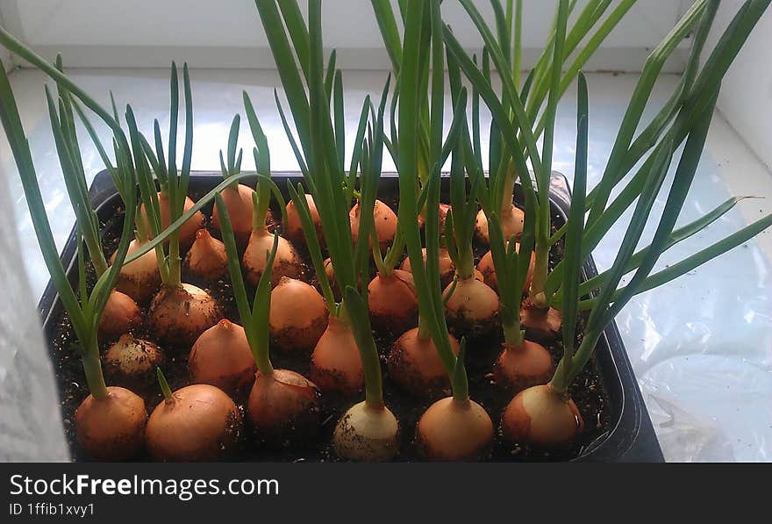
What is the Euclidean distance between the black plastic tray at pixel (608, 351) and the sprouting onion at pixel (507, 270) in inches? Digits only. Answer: 4
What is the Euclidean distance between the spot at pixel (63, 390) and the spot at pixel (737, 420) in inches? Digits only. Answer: 21
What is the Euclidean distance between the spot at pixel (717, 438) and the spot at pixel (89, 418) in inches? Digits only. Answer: 19
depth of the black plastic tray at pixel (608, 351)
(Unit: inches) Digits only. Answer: 32
